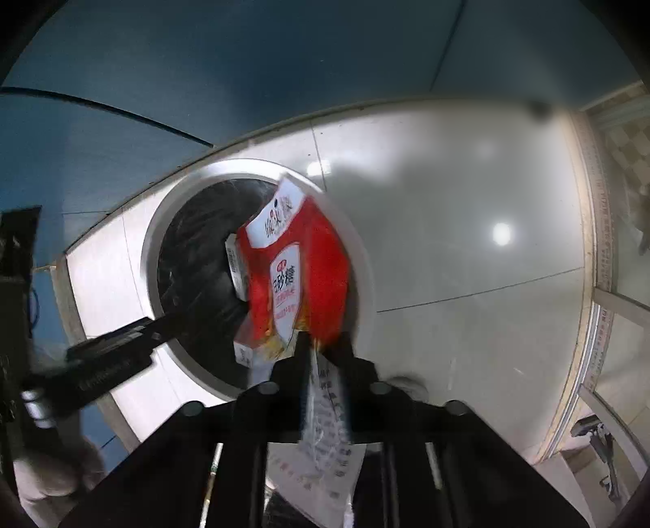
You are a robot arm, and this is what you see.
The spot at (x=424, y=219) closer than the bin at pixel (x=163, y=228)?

no

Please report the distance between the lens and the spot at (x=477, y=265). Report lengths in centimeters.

approximately 39.4 centimetres

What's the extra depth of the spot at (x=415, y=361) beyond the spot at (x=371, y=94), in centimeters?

approximately 17.2 centimetres

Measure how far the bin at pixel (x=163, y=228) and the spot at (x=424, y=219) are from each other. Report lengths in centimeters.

approximately 38.4 centimetres

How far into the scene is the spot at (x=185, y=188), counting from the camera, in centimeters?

approximately 19.8 centimetres

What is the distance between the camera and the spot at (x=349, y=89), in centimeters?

approximately 25.7 centimetres

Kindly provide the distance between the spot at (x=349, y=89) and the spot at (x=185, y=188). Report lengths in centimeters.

approximately 23.2 centimetres

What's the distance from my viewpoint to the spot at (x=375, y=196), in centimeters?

approximately 40.6 centimetres

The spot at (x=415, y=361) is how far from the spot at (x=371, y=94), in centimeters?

approximately 46.0 centimetres

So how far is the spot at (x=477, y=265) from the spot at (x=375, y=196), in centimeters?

approximately 22.3 centimetres

